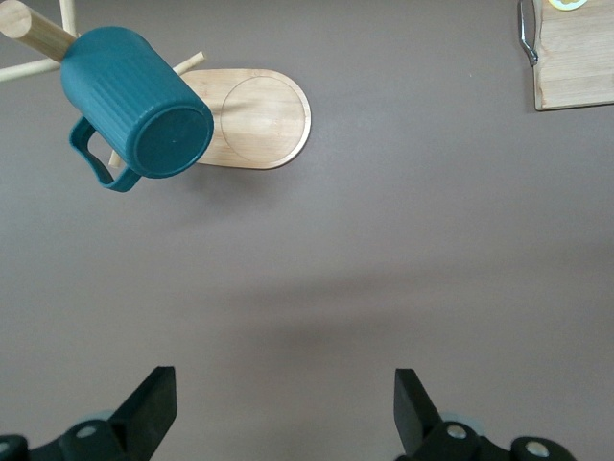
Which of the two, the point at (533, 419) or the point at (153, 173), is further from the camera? The point at (533, 419).
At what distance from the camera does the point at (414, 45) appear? 510 mm.
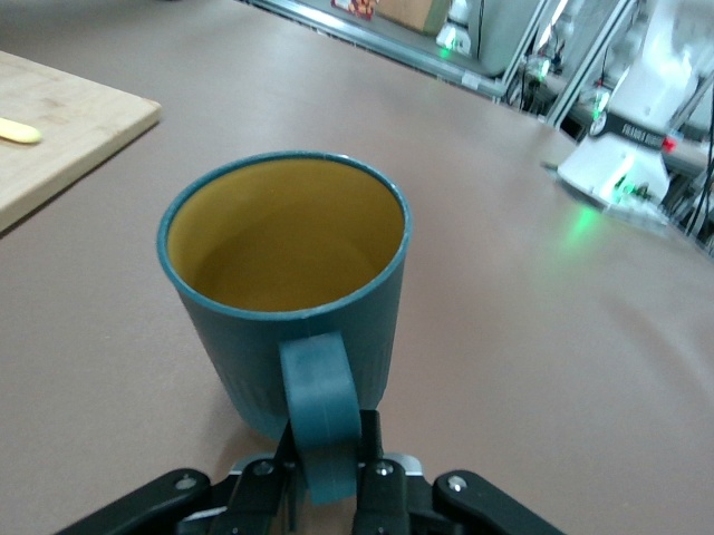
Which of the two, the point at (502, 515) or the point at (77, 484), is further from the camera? The point at (77, 484).
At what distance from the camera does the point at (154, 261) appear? 286 mm.
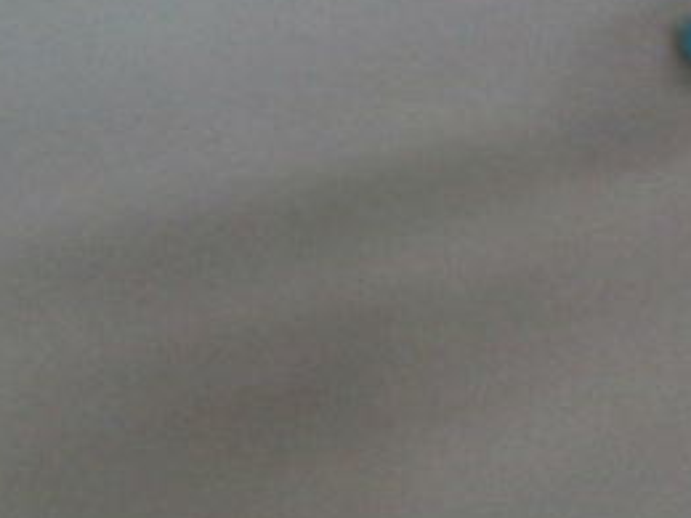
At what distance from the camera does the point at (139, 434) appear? 564 mm.
